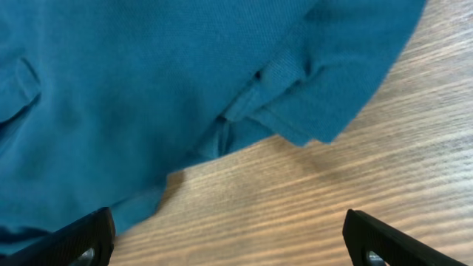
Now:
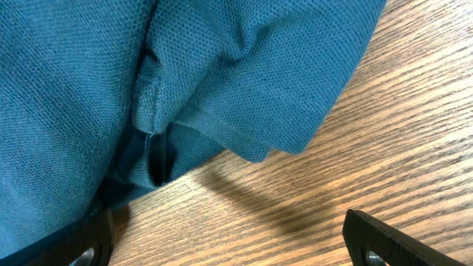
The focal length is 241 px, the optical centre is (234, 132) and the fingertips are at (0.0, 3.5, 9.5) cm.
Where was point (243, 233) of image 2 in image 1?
[273, 197]
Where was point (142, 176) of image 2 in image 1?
[211, 149]
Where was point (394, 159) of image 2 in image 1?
[383, 155]
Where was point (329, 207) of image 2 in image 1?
[337, 183]
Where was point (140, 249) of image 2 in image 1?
[187, 205]
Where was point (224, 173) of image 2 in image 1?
[267, 153]
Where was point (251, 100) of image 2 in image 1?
[306, 108]
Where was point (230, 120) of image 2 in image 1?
[289, 118]
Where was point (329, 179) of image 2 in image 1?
[340, 164]
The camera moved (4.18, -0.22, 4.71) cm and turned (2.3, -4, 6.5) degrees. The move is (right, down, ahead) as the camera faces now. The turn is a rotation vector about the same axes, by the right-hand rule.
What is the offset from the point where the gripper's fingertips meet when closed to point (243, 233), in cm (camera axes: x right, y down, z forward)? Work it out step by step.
Match in image 1: (273, 197)
Lens distortion: small
With the camera's turn undone = (273, 197) rotated by (-2.3, 4, -6.5) degrees = (299, 203)
Parallax in x = 299 − 243 = 56 px
Pixels from centre = 299 − 234 = 65 px
Depth = (focal length × move right − pixels from centre × move ahead) ÷ parallax = (241 × 4.18 − 65 × 4.71) ÷ 56 = (1007.38 − 306.15) ÷ 56 = 701.23 ÷ 56 = 12.5 cm
Right of the camera = (x − centre x) × depth ÷ focal length = (243 − 234) × 12.5 ÷ 241 = 0.5 cm
Down from the camera = (y − centre y) × depth ÷ focal length = (233 − 132) × 12.5 ÷ 241 = 5.2 cm
Offset = (right, down, depth) − fingertips = (0.5, 5.2, 12.5) − (0.0, 3.5, 9.5) = (0.5, 1.7, 3.0) cm
Is that point where the fingertips would close? no
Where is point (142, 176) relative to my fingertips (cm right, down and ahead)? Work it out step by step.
Match in image 1: (211, 149)
Lens distortion: small
With the camera's turn undone = (211, 149) rotated by (-2.3, 4, -6.5) degrees = (230, 160)
Parallax in x = 230 − 142 = 88 px
Pixels from centre = 230 − 234 = -4 px
Depth = (focal length × move right − pixels from centre × move ahead) ÷ parallax = (241 × 4.18 − (-4) × 4.71) ÷ 88 = (1007.38 − (-18.84)) ÷ 88 = 1026.22 ÷ 88 = 11.7 cm
Right of the camera = (x − centre x) × depth ÷ focal length = (142 − 234) × 11.7 ÷ 241 = -4.5 cm
Down from the camera = (y − centre y) × depth ÷ focal length = (176 − 132) × 11.7 ÷ 241 = 2.1 cm
Offset = (right, down, depth) − fingertips = (-4.5, 2.1, 11.7) − (0.0, 3.5, 9.5) = (-4.5, -1.4, 2.2) cm
Is that point where the fingertips would close? no
